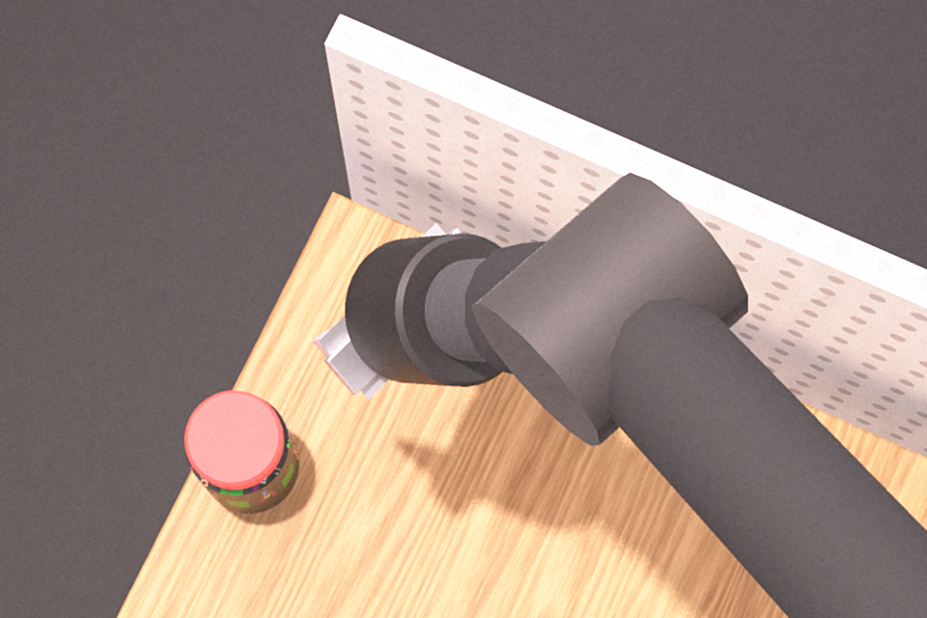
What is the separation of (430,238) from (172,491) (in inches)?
39.67

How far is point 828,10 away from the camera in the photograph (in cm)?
192.9

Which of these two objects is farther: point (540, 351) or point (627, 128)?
point (627, 128)

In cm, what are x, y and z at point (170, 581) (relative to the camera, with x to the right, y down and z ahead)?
(-18.1, 16.8, 112.1)

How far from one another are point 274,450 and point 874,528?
0.480 metres

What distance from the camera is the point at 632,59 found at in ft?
6.278

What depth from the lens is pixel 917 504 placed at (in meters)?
1.136

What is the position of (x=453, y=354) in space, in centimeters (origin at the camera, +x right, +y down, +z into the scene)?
(-0.5, 2.1, 82.8)

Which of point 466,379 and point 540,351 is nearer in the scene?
point 540,351

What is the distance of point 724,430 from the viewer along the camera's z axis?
2.178 ft

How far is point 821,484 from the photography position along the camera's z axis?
64.4cm

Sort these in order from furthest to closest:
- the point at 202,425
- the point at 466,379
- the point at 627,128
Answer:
the point at 627,128, the point at 202,425, the point at 466,379

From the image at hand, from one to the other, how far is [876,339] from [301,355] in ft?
1.171

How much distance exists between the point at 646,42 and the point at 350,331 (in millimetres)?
1114

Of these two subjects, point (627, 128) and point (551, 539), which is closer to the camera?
point (551, 539)

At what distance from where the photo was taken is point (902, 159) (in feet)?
6.192

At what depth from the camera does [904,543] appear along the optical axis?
24.80 inches

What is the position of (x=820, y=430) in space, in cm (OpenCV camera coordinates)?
(13.1, 4.4, 66.8)

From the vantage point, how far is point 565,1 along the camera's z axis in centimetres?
193.0

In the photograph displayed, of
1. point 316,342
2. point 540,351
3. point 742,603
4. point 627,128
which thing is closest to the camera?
point 540,351

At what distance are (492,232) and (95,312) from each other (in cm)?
72.5

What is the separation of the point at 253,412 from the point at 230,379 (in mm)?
785

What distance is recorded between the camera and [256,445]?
1.043m
